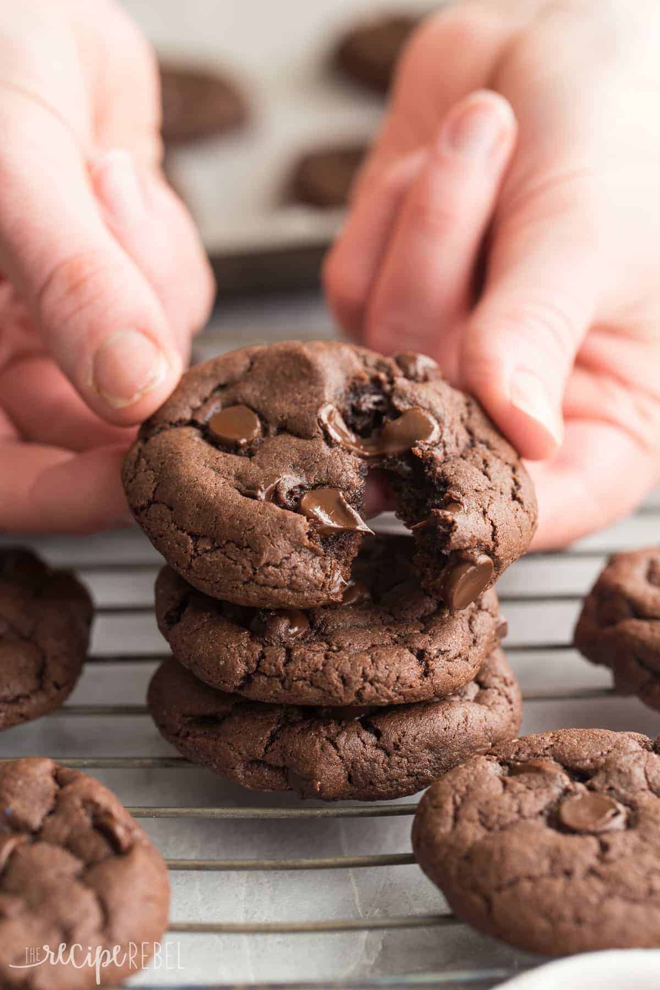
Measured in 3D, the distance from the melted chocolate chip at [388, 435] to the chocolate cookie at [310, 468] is 0.02 meters.
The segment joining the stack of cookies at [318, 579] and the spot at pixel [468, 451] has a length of 0.05 meters.
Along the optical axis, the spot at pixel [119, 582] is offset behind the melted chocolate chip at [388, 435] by 0.09 meters.
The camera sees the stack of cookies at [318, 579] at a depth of 0.27 meters.
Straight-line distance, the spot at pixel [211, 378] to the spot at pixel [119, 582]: 0.10 meters.
